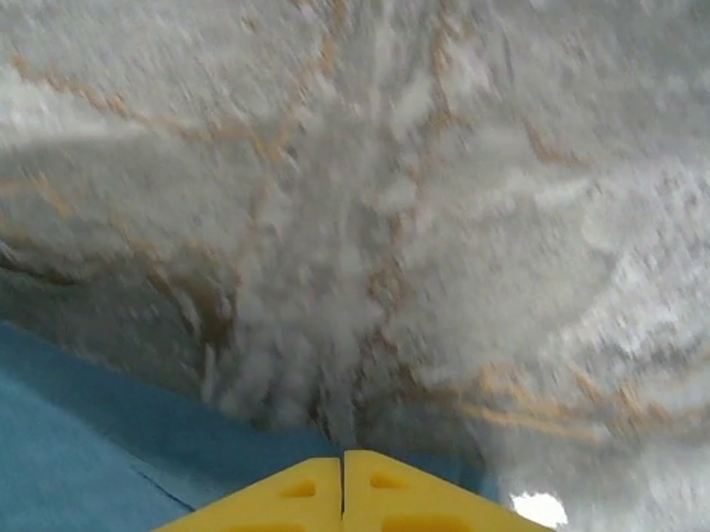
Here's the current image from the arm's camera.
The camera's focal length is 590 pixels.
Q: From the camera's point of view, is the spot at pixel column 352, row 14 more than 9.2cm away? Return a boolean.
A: true
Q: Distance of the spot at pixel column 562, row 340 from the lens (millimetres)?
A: Approximately 161mm.
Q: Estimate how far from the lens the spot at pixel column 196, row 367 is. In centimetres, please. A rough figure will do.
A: It's about 16cm away.
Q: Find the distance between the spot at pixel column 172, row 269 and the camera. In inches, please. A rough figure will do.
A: 6in from the camera.
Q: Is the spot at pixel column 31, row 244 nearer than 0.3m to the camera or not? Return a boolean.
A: true
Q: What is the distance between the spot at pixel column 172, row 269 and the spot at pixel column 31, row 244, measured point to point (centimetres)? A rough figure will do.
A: That's roughly 4cm.
